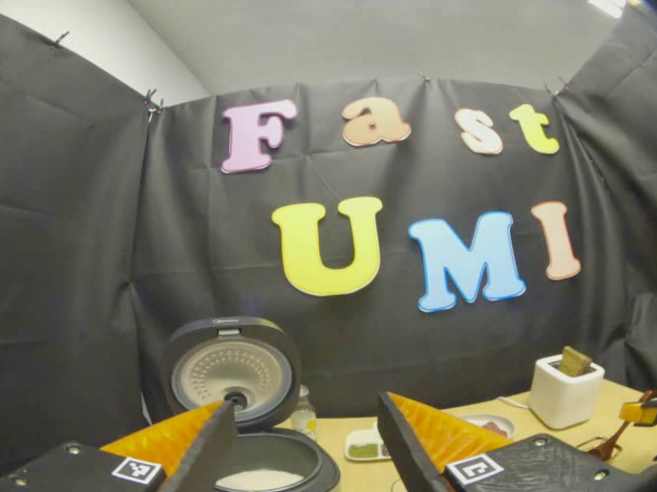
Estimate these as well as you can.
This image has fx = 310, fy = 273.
The spot at x=209, y=56 has a depth from the camera of two hundred twenty-six centimetres.
The spot at x=495, y=295 has a depth from the camera of eighty-six centimetres.
The depth of the spot at x=395, y=135 is one hundred three centimetres.
The spot at x=313, y=45 is at a depth of two hundred twenty centimetres.
The photo places the spot at x=201, y=50 at a depth of two hundred thirteen centimetres.
The estimated distance from the spot at x=395, y=135 to the spot at x=209, y=56 is two hundred forty-seven centimetres.
In this image, the depth of the spot at x=523, y=58 is roughly one hundred eighty-seven centimetres.
